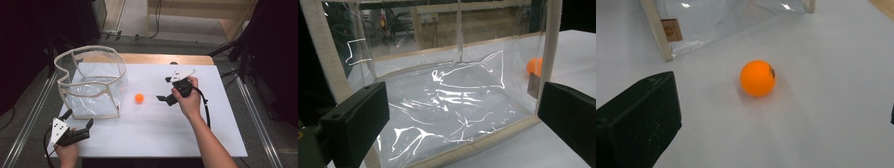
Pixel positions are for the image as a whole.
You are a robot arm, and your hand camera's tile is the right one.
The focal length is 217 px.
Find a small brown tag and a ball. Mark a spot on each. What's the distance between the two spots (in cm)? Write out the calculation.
Small brown tag: pixel (670, 29), depth ~ 24.9 cm
Ball: pixel (758, 78), depth ~ 22.8 cm
Gap across the image ~ 11.7 cm
Depth gap = 24.9 - 22.8 = 2.1 cm
Total distance = sqrt(gap across the image**2 + depth gap**2) = sqrt(11.7**2 + 2.1**2) = 11.9 cm
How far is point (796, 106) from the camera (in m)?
0.24
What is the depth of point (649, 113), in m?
0.07
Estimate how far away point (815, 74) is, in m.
0.27
